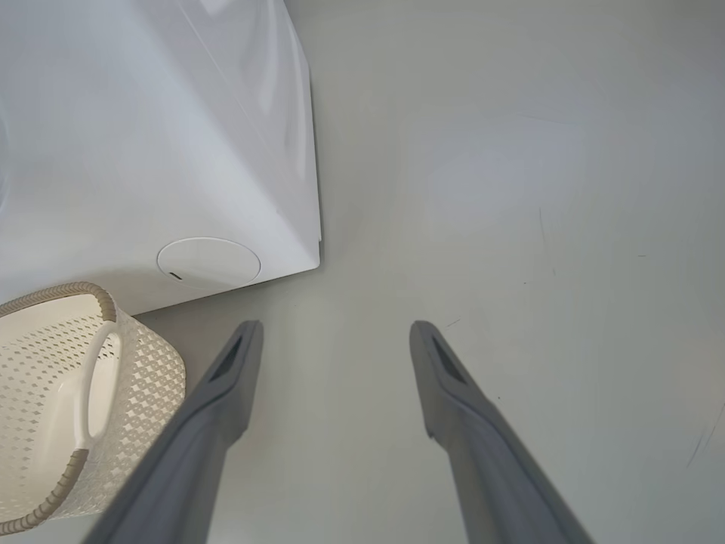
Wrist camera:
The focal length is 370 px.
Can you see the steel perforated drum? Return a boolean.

false

